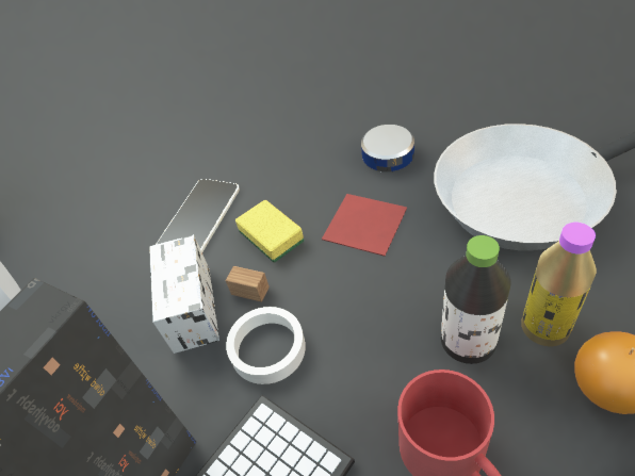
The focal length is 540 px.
**Question:** Determine whether the tile seen at column 364, row 224 is located at a distance greater than 24 inches from the camera. Write 1 for yes and 0 for no.
**Answer:** 1

**Question:** Tell me the distance from the viewpoint to the pan seen at column 528, row 182. [inches]
**Answer:** Roughly 31.8 inches.

**Question:** In terms of depth, which comes first from the camera: the sponge seen at column 270, row 230 or the spot at pixel column 83, row 122?
**Answer:** The sponge seen at column 270, row 230.

**Question:** what is distance of the spot at pixel column 322, row 11 to the camera
[inches]
**Answer:** Roughly 49.0 inches.

**Question:** Checking: how far is the spot at pixel column 500, row 165 from my camera right now in inches?
**Answer:** Roughly 33.1 inches.

**Question:** So how far away from us is the spot at pixel column 23, row 351 in this picture in inches?
**Answer:** Roughly 15.0 inches.

**Question:** need distance the tile seen at column 364, row 224 to the spot at pixel column 83, row 122
[inches]
**Answer:** Roughly 24.8 inches.

**Question:** What's the camera's distance to the spot at pixel column 531, row 156 in inches?
**Answer:** Roughly 33.1 inches.

